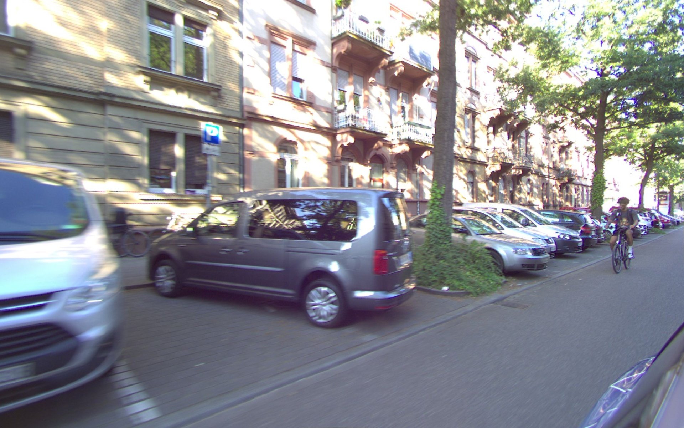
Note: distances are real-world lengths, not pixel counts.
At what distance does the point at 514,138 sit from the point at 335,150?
66.3 ft

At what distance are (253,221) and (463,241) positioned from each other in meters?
5.66

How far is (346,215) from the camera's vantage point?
15.6ft

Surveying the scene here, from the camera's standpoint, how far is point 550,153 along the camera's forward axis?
3339 centimetres

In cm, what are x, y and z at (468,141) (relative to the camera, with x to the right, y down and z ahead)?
(854, -432, 2311)

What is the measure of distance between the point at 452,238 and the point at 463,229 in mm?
1403

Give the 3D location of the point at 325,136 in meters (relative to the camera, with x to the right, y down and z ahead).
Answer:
(-0.49, -2.91, 14.55)

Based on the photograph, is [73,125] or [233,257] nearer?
[233,257]

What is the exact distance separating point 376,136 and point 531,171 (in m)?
18.3

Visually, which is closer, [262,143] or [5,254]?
[5,254]

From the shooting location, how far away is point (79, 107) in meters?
9.09

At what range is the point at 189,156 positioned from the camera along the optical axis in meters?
11.0

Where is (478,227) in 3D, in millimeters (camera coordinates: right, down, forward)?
(3607, 432, 9058)

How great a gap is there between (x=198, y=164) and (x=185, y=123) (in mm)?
1260

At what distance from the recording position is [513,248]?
804 centimetres

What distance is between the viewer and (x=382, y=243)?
174 inches

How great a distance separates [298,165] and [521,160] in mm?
22100

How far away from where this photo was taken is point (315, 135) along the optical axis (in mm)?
14219

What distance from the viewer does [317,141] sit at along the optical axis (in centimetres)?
1422

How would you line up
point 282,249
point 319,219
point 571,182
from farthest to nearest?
point 571,182
point 319,219
point 282,249

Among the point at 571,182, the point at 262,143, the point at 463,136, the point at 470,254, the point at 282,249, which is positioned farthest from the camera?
the point at 571,182

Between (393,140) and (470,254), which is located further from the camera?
(393,140)

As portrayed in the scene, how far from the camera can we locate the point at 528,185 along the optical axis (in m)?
29.6
